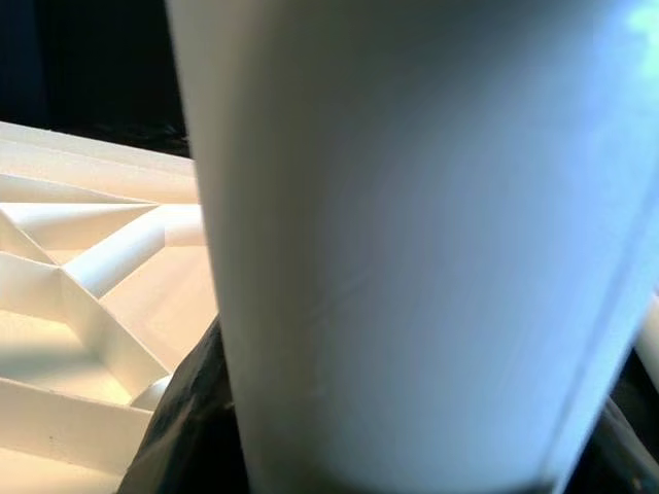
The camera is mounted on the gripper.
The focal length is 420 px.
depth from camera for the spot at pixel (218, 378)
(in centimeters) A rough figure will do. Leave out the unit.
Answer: 6
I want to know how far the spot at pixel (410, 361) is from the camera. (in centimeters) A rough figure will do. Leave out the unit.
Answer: 5
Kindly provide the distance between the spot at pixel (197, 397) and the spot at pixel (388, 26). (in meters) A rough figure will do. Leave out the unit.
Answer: 0.06
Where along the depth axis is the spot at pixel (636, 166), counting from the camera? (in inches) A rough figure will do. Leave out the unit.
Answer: 2
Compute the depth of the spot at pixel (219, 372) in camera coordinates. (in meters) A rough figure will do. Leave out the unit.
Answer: 0.07
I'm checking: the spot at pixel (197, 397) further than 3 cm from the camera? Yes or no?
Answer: yes
